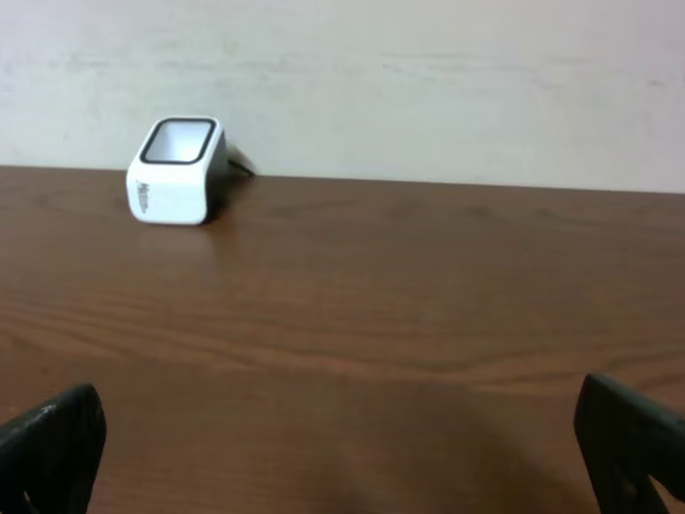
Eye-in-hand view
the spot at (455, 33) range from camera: 495 mm
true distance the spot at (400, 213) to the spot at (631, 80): 288 mm
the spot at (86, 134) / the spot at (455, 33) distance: 475 mm
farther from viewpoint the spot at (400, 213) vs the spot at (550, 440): the spot at (400, 213)
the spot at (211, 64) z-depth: 535 mm
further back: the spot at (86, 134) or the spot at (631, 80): the spot at (86, 134)
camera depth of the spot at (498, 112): 533 mm
